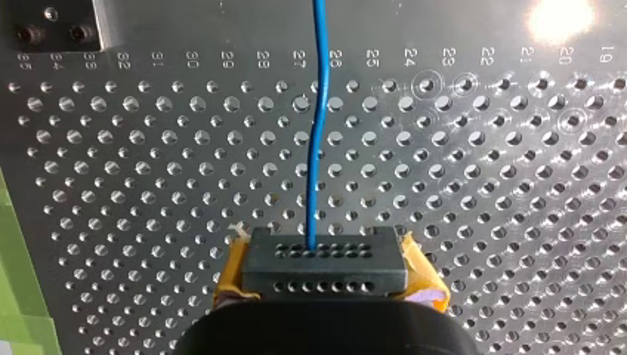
I'd like the distance from the camera to the surface at column 367, row 198. Answer in centimetres. A rough figure will do. Leave out the unit. -> 27
I'd like the distance from the camera to the surface at column 136, row 219. Answer in centimetres. A rough figure will do. Leave out the unit. -> 29
I'd like the distance from the camera to the surface at column 150, row 45. Answer in centimetres. A rough figure will do. Leave out the unit. -> 25
I'd like the distance from the camera to the surface at column 534, row 58. Answer in centimetres. A rough figure will do. Leave out the unit. -> 23
I'd like the distance from the camera to the surface at column 129, row 126. Answer in centimetres. A rough figure will do. Leave out the unit. -> 27
I'd like the distance from the camera to the surface at column 169, row 105. Answer in centimetres. A rough figure will do. Leave out the unit. -> 26
Distance of the surface at column 481, row 184 from the lens, in centimetres? A rough figure will do. Leave out the unit. -> 26
